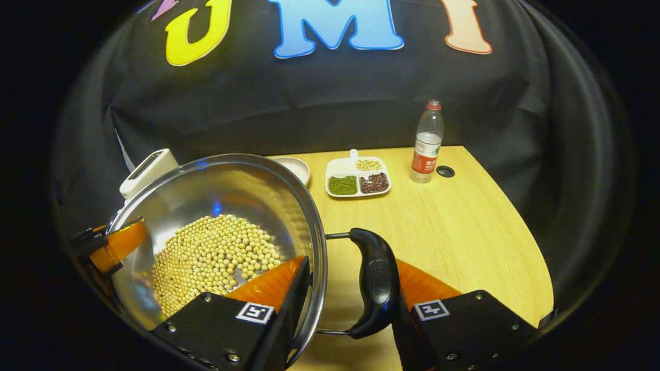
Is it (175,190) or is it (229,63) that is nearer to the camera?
(175,190)

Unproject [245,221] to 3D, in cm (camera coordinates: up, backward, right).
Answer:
(-4.9, -21.5, -10.1)

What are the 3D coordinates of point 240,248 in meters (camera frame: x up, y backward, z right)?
(-0.076, -0.184, -0.096)

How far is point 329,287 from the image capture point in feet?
0.940

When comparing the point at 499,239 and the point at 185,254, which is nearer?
the point at 185,254

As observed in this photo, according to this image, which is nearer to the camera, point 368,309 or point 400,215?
point 368,309

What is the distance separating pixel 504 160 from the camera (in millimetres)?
489

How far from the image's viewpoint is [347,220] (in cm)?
40.3

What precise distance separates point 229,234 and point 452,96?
65.4cm

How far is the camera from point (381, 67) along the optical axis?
1.378 ft

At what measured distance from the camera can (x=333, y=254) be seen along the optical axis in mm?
343

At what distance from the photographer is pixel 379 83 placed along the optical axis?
1.492 feet

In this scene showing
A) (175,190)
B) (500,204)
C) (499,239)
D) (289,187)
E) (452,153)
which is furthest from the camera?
(452,153)

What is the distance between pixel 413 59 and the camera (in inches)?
15.18

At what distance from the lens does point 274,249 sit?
18.6 cm

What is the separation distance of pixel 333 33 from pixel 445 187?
542 millimetres

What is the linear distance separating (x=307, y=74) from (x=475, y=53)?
1.682ft

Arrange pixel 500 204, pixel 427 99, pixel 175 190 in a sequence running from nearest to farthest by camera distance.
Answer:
1. pixel 175 190
2. pixel 500 204
3. pixel 427 99

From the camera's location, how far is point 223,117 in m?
0.529

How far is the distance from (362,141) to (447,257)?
0.455 meters

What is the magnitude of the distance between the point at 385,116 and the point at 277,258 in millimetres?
519

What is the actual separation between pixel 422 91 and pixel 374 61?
0.171m

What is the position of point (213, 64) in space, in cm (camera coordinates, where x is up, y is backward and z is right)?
(40.0, -39.0, -35.5)
